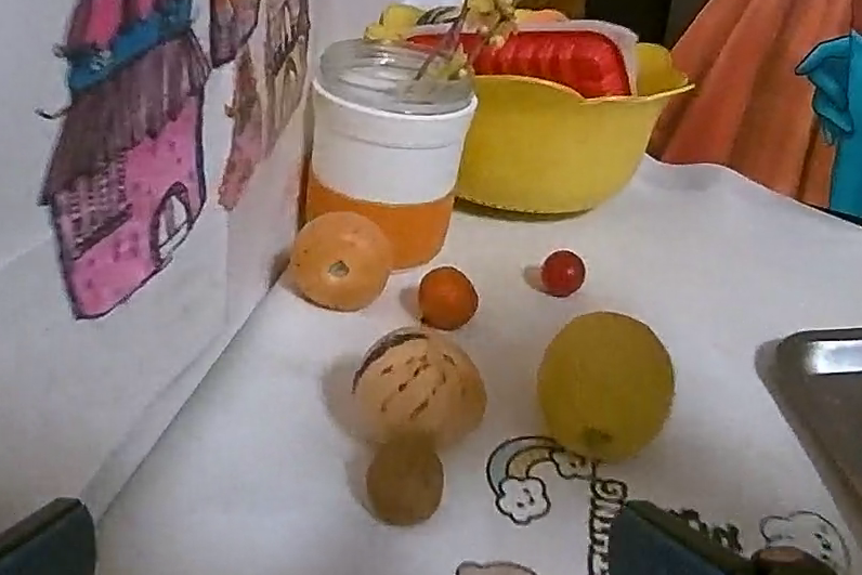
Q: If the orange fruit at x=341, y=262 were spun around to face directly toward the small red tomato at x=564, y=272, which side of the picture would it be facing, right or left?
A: right
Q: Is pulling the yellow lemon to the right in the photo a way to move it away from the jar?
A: yes
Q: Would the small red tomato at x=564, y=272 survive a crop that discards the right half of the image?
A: no
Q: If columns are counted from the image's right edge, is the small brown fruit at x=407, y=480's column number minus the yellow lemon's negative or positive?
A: positive
